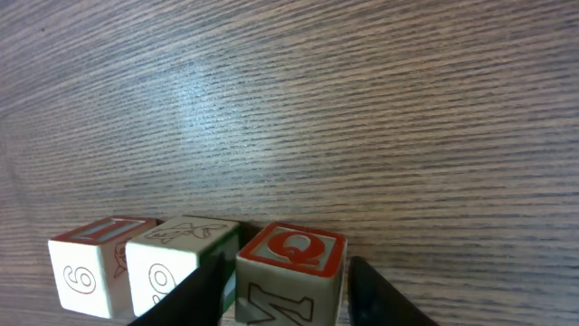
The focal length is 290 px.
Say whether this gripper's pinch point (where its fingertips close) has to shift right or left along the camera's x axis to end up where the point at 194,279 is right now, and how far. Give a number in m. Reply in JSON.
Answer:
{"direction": "left", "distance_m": 0.023}

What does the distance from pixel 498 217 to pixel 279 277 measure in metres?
0.068

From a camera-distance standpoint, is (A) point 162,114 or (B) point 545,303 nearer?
(B) point 545,303

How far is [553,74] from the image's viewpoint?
0.078 m

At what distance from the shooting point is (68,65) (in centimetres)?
13.7

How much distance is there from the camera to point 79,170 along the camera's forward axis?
0.147 m

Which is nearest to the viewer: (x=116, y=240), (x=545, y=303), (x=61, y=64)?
(x=545, y=303)

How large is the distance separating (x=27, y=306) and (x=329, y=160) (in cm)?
21.6

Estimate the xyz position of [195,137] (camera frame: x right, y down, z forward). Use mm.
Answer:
(-37, -10, 120)

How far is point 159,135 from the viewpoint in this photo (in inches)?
4.95

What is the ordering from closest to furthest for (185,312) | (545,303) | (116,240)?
(185,312), (545,303), (116,240)

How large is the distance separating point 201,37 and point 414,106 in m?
0.081

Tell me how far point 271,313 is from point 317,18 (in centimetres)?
9.2

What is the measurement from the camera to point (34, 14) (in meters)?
0.139

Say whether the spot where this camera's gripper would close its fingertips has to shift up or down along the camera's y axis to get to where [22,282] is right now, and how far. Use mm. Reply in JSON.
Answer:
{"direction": "down", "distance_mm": 40}

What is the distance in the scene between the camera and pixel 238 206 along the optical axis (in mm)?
118

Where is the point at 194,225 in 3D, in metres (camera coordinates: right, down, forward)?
(-0.035, 0.024, 0.114)

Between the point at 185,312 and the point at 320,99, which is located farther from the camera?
the point at 320,99

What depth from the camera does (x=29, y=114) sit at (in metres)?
0.152

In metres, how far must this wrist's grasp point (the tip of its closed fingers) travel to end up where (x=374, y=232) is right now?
0.033

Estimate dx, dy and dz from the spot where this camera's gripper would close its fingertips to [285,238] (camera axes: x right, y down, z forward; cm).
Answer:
(0.0, -1.0, 0.3)

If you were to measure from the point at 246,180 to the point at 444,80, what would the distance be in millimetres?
76

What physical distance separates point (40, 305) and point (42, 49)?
15.1 cm

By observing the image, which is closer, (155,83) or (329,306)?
(329,306)

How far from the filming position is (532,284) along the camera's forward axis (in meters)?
0.088

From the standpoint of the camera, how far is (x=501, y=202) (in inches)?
3.42

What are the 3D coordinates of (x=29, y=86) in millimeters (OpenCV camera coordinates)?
(-131, -39, 149)
